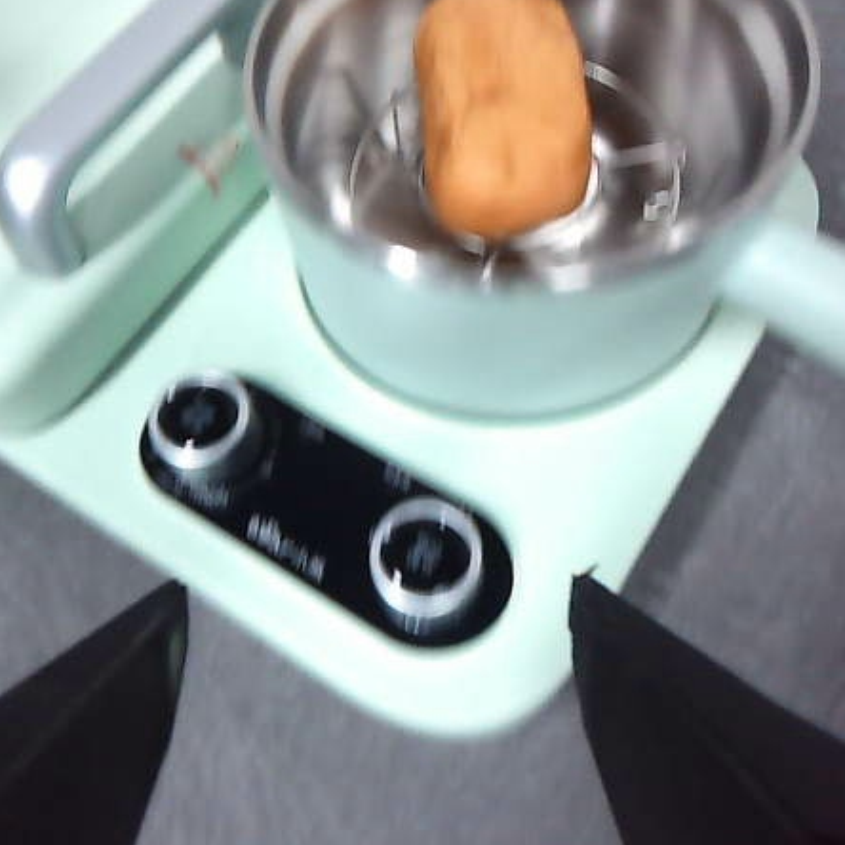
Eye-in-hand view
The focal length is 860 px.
| forward gap from the jaw tips along the approach axis to the orange-brown potato | 6.4 inches |
| the orange-brown potato horizontal offset from tool tip | 1.4 inches to the right |
